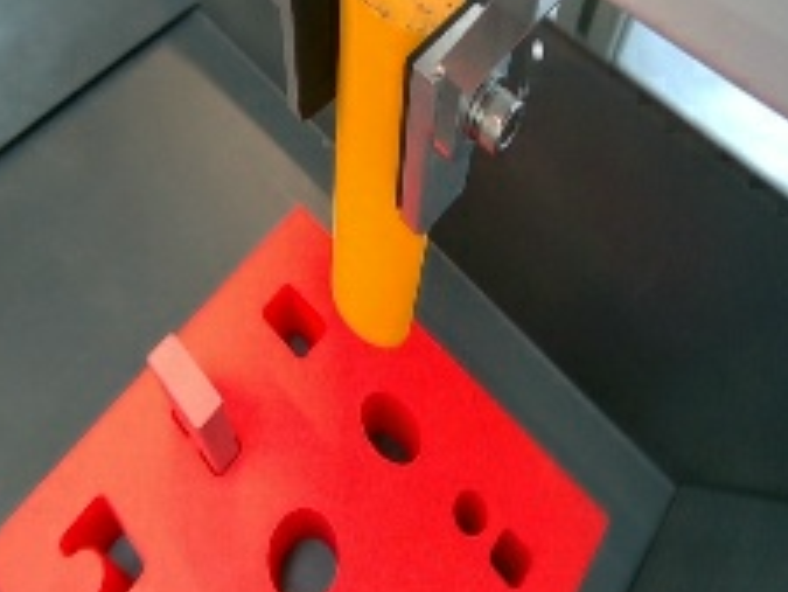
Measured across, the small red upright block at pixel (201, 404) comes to 0.023 metres.
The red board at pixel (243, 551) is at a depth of 0.276 metres.
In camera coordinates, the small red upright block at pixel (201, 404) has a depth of 0.255 metres.
